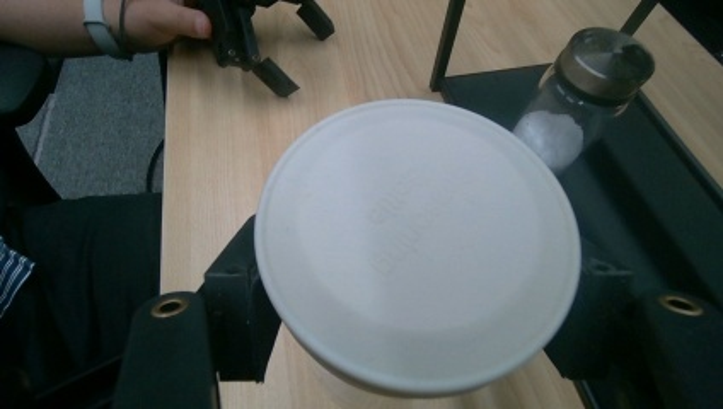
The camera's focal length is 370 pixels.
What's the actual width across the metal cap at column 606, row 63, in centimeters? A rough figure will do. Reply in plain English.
From the image, the width of the metal cap at column 606, row 63 is estimated at 5 cm.
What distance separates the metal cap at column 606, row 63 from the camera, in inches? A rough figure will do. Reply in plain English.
Relative to the camera, the metal cap at column 606, row 63 sits at a depth of 9 in.
